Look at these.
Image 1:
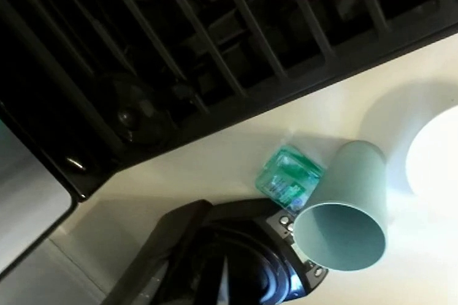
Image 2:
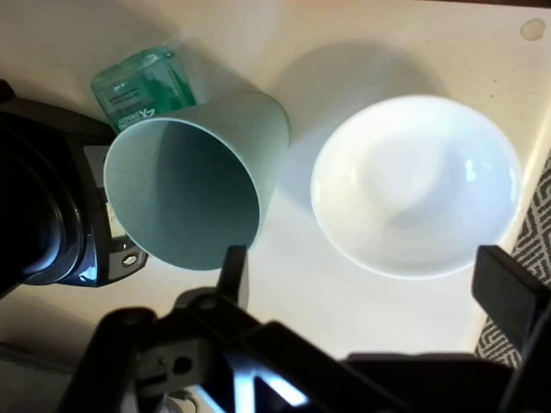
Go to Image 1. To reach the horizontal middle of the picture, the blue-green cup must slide left.
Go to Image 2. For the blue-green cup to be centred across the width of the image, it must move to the right.
